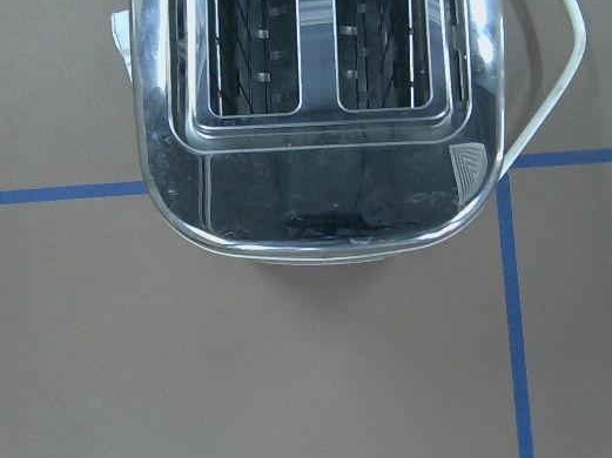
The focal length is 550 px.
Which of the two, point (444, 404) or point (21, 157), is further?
point (21, 157)

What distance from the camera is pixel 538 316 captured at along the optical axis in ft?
1.28

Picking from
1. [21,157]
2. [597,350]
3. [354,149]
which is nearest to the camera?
[354,149]

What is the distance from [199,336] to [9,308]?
0.14m

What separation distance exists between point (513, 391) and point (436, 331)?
0.07m

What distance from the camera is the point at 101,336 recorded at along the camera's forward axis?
40.1cm

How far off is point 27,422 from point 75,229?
14.7cm

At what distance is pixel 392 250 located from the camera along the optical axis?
22.3 cm

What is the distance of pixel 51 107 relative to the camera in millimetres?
417

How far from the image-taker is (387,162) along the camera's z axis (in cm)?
21.7

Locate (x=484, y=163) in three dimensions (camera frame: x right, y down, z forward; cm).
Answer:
(7.1, -2.6, 21.8)

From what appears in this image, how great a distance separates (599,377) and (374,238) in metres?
0.27

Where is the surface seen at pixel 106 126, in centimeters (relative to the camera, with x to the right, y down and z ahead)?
(-15.2, -7.8, 41.5)

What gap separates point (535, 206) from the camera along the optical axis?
0.40 meters

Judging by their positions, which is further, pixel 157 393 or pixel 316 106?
pixel 157 393

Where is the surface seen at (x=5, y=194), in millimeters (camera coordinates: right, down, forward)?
(-229, -26, 413)

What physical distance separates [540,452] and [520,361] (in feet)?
0.21

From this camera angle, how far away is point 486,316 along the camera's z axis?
0.39 meters

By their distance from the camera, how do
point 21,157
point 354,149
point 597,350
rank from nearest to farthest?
point 354,149, point 597,350, point 21,157

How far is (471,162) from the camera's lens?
21.8 cm

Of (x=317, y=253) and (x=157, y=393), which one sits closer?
(x=317, y=253)

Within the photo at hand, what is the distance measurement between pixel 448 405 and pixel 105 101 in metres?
0.34

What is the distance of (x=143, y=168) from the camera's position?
0.22 m
